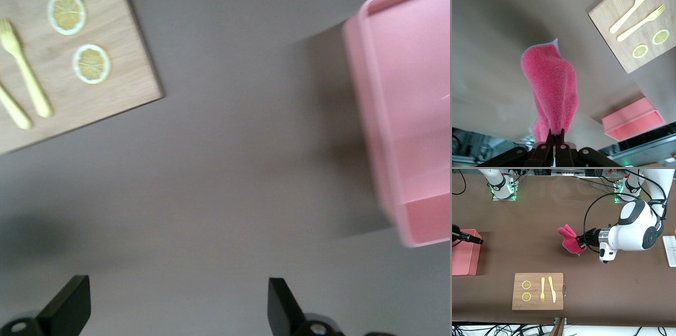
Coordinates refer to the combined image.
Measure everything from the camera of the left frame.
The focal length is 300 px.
Is the bin at (411, 117) still farther away than 700 millimetres along the line the tool tip is pointing? True or false? false
The bin at (411, 117): lateral and vertical shift needed to align the TCP? 323 millimetres to the right, then 109 millimetres up
